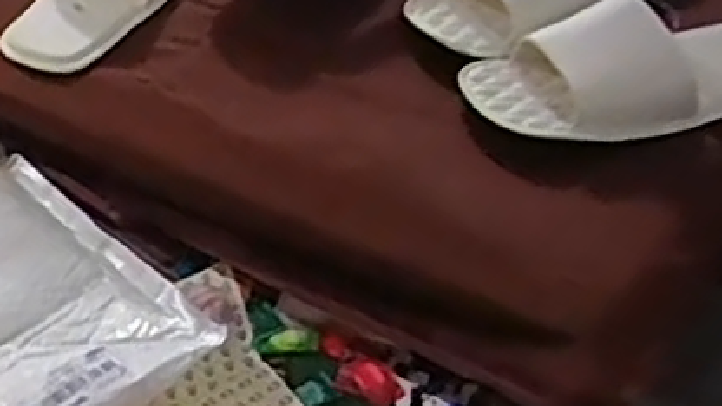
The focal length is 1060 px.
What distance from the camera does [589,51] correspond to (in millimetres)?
759

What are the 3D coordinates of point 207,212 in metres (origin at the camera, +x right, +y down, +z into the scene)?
(-0.109, 0.007, 0.749)

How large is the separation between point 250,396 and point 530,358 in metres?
0.19

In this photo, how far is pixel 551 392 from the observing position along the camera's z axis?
0.62 metres

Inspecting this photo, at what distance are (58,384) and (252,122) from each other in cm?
23.6

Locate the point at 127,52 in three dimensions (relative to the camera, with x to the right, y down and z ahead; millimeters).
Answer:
(-178, -114, 808)

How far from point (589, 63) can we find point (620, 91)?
2.9 centimetres

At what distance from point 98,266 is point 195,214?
0.258 ft

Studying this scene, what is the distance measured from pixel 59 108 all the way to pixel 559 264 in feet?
1.24

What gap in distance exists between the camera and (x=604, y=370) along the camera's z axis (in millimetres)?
646

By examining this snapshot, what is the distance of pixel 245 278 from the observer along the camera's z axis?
0.76 m

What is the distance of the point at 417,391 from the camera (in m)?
0.71

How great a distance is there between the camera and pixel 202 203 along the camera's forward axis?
0.75 m

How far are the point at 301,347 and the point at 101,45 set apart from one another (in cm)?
27.8

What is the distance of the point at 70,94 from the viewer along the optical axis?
78.0cm

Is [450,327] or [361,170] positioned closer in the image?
[450,327]

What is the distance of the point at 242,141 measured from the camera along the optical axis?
772mm

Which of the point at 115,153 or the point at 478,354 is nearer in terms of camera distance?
the point at 478,354

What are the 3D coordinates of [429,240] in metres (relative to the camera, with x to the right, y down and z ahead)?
(0.046, 0.025, 0.715)

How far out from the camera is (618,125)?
0.75 meters

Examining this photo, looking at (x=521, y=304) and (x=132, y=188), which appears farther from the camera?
(x=132, y=188)
